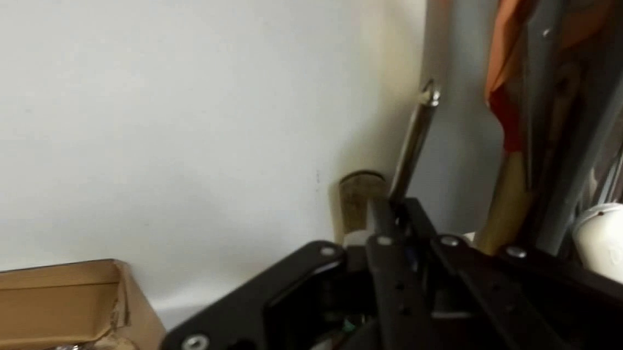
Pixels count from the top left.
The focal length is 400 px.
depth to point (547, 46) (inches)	6.6
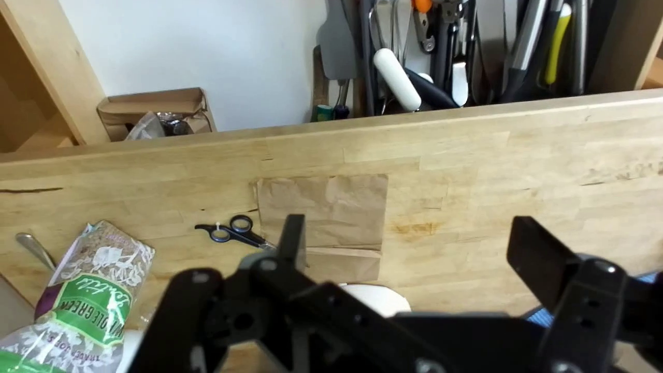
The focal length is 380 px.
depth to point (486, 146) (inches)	17.9
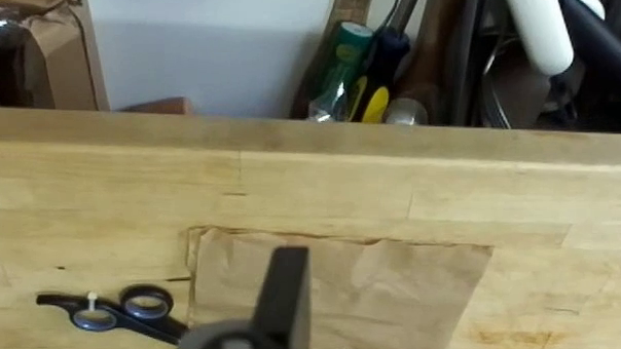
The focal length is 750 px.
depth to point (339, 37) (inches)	20.9
